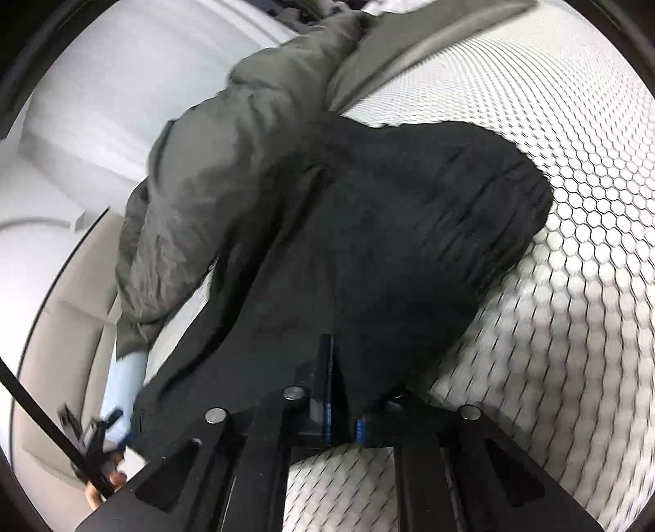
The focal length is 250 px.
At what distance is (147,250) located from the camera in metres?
0.60

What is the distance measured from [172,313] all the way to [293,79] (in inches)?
28.73

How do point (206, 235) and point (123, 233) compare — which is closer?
point (206, 235)

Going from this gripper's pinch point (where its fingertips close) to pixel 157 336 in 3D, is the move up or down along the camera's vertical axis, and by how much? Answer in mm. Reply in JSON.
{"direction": "down", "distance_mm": 176}

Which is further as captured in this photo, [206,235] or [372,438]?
[206,235]

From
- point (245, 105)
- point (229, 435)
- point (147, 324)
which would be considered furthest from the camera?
point (147, 324)

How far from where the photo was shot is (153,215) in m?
0.54

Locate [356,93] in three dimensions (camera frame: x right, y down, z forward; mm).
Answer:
(34, -327, 357)

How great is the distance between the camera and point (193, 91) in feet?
3.73

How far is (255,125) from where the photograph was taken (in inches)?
14.59

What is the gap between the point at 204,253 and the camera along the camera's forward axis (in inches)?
19.96

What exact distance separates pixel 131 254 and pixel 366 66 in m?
0.97

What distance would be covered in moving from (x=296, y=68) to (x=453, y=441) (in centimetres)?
55.7

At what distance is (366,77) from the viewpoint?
330 mm

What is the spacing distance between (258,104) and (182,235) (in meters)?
0.33

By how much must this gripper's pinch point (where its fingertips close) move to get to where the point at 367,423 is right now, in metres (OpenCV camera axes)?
(0.008, 0.008, -0.062)

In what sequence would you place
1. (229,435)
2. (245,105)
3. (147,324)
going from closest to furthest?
(229,435), (245,105), (147,324)

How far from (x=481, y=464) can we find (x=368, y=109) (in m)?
0.41

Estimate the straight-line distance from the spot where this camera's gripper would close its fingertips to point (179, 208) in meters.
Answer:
0.50

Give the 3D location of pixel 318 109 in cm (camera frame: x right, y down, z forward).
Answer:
(-3.4, -31.5, 39.2)

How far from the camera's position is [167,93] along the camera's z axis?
107.3 cm

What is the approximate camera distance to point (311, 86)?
0.37m

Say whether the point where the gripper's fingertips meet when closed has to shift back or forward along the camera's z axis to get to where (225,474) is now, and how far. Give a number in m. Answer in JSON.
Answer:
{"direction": "back", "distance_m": 0.082}

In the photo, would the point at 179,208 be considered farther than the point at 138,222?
No

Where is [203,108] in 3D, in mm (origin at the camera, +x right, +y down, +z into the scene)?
(-301, -386, 415)

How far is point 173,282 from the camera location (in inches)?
23.20

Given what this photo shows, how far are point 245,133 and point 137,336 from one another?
2.792 ft
